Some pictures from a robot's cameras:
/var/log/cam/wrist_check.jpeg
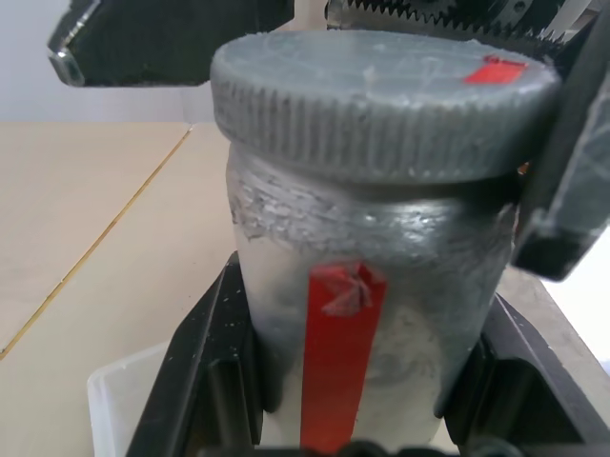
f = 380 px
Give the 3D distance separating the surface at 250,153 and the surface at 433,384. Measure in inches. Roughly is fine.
2
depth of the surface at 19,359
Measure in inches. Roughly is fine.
9
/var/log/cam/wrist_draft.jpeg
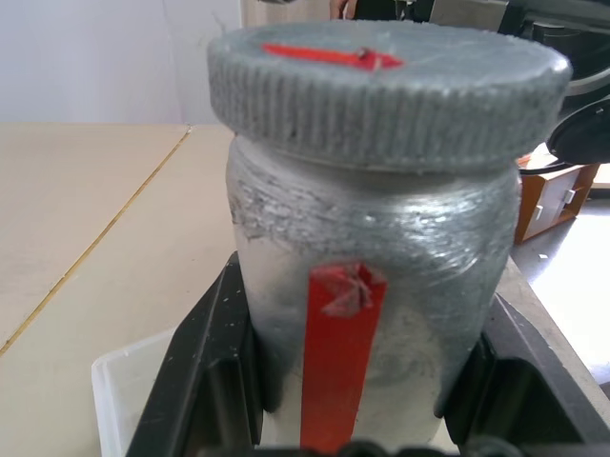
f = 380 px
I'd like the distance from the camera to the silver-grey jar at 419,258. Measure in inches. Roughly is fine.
2
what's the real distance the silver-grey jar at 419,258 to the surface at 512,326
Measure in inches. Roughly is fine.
1
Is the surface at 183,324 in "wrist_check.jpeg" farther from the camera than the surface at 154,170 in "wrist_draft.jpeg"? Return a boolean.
false
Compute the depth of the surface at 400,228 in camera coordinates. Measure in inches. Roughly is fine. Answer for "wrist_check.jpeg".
2
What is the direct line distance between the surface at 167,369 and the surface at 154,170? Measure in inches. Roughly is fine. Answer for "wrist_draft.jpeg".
18
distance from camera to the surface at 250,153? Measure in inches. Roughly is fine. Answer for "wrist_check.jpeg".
2
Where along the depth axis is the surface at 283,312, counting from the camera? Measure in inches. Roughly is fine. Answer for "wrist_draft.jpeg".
2
